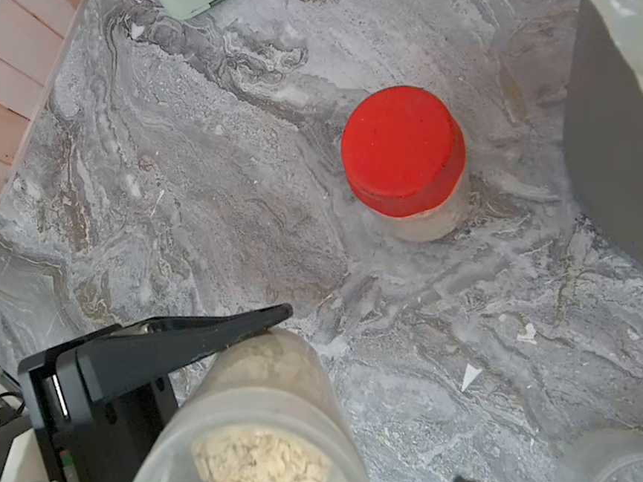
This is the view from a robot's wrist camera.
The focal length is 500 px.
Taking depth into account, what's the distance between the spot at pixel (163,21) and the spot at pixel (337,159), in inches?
Roughly 10.6 inches.
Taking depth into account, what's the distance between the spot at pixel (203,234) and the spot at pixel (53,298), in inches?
Roughly 7.8 inches.
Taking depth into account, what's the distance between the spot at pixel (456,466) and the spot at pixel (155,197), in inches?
Roughly 14.0 inches.
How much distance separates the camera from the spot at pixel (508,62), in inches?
The depth is 16.5 inches.
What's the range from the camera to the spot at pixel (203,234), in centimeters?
Its depth is about 47.7 centimeters.
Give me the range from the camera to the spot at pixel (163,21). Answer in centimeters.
The camera is 54.2 centimeters from the spot at pixel (163,21).
